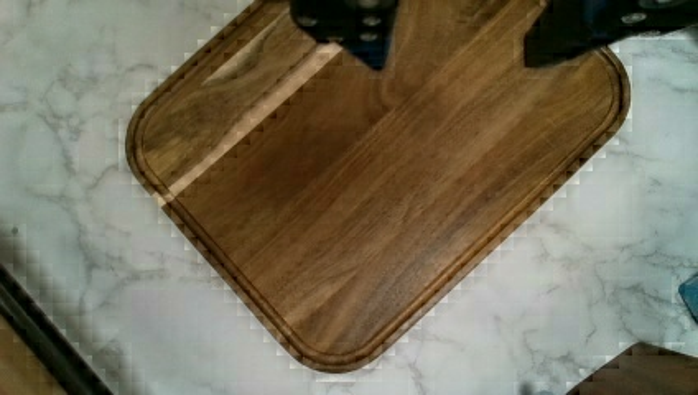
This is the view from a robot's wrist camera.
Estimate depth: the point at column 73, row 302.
Approximately 457 mm
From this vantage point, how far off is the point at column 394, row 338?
Approximately 428 mm
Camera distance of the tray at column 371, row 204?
Approximately 444 mm
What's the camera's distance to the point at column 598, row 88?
Approximately 455 mm
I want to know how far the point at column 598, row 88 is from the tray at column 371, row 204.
Approximately 229 mm
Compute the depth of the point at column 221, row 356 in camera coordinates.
Approximately 444 mm
